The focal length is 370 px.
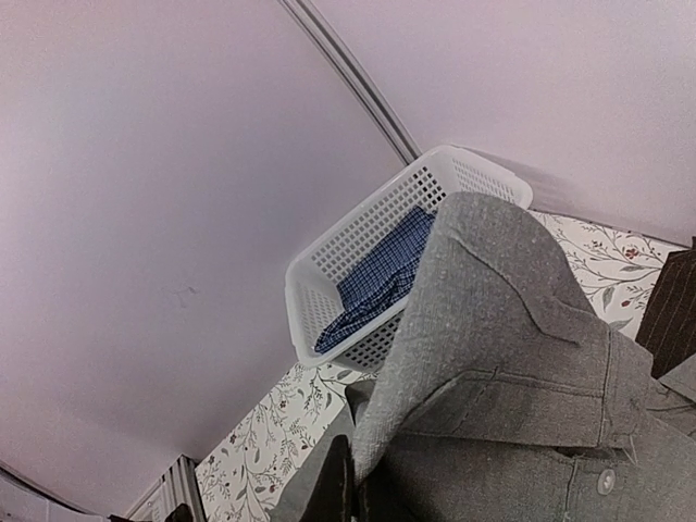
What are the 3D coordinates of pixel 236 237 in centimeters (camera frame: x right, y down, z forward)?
(-18.1, -3.4, 57.3)

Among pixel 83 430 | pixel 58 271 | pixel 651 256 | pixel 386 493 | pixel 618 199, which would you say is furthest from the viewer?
pixel 83 430

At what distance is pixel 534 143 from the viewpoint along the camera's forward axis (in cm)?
41.7

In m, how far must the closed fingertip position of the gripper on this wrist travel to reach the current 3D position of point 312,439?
0.432

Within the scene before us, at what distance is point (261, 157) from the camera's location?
557 mm

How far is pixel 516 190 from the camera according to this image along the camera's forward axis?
0.406 meters

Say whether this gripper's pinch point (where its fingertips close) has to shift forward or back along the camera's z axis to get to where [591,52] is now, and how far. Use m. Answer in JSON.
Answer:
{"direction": "forward", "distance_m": 0.163}

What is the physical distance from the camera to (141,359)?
21.32 inches

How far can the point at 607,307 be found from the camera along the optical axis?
0.337 metres

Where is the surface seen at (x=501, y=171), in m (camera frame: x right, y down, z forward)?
(0.193, -0.112, 0.437)

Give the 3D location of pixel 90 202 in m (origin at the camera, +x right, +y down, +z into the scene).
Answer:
(-0.377, -0.081, 0.445)

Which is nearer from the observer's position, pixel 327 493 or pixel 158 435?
pixel 327 493

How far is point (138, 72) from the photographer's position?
42.7cm

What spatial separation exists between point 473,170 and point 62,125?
1.964ft

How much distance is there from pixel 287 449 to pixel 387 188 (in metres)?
0.435

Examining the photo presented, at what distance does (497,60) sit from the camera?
355mm

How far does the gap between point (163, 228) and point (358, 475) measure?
1.747 ft

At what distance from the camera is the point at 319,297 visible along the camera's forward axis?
60.1cm

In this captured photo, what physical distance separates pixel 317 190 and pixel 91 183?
0.364 meters

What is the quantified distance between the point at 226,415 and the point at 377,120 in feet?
2.031

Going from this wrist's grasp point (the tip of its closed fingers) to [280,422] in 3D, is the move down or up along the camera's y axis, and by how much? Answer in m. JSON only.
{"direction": "down", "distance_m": 0.202}

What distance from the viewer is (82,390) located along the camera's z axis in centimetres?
49.6

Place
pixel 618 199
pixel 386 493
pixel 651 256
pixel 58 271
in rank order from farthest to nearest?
1. pixel 58 271
2. pixel 618 199
3. pixel 651 256
4. pixel 386 493

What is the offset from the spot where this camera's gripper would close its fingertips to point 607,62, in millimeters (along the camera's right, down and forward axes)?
(235, -232, 157)

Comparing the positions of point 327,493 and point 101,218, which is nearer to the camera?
point 327,493

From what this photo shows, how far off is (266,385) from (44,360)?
0.412 m

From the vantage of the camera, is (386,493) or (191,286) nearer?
(386,493)
